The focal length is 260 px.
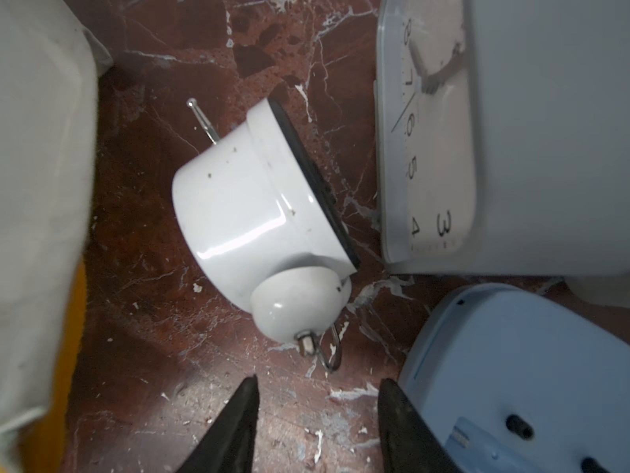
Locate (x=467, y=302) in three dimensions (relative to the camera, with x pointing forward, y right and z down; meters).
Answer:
(0.121, 0.070, 0.028)

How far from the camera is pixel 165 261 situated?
0.171 metres

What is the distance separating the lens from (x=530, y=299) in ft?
0.363

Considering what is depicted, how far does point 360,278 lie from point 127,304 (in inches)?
5.86

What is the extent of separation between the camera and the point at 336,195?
16.5 centimetres

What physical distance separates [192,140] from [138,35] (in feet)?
0.301

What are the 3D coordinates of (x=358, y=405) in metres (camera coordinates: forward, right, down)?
(0.149, 0.025, 0.088)

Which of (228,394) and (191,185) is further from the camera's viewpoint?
(228,394)

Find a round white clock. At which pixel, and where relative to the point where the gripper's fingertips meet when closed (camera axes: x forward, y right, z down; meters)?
[257,213], offset (-0.008, -0.020, -0.058)

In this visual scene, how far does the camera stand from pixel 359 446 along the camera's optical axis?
0.146 metres

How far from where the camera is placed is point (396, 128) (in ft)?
0.485

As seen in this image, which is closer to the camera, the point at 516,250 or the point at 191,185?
the point at 516,250

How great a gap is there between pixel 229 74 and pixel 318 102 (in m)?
0.066

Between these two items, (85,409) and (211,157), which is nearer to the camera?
(211,157)

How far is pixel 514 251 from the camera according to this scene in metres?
0.061

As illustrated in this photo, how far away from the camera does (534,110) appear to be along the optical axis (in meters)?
0.058

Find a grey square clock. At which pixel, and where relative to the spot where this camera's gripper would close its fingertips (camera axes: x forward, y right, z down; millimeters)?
[540, 143], offset (-38, 47, -70)

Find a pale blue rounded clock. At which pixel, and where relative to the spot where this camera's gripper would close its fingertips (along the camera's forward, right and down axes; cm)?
(519, 389), offset (1.2, 8.2, 0.7)

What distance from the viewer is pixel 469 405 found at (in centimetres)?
10.8

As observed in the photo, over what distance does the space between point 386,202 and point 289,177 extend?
0.076 meters
